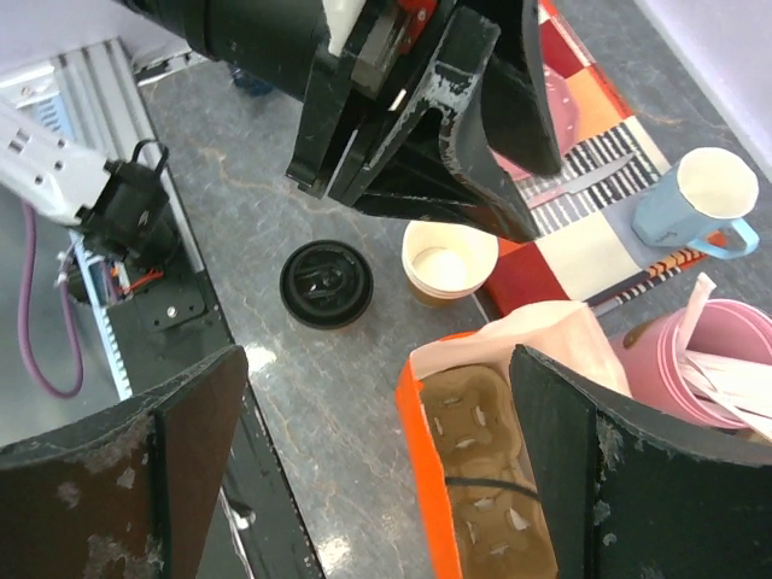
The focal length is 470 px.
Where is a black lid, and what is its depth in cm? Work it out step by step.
Pixel: (326, 286)
Endpoints: (280, 284), (373, 284)
Span in pixels = 373 - 280 = 93 px
Real span ≈ 8.8 cm
Depth = focal length · real span / span in pixels = 470 · 8.8 / 93 = 44.5 cm
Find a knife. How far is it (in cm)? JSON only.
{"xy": [596, 175], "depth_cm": 59.8}
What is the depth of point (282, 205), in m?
0.574
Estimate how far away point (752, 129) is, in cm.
63.3
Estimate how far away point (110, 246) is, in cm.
43.5
